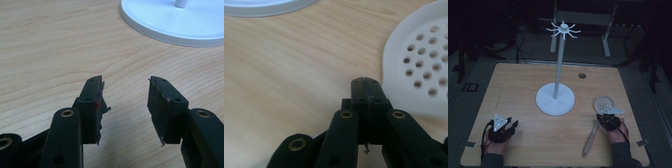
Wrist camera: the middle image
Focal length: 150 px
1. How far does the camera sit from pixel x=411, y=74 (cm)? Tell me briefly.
13.5 centimetres or so.
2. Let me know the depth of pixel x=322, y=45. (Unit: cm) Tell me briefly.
15.7 centimetres, roughly.
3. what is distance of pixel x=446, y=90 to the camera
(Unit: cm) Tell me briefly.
13.1 centimetres, roughly.
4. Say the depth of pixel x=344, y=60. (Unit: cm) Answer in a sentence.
That's 14.9 centimetres.
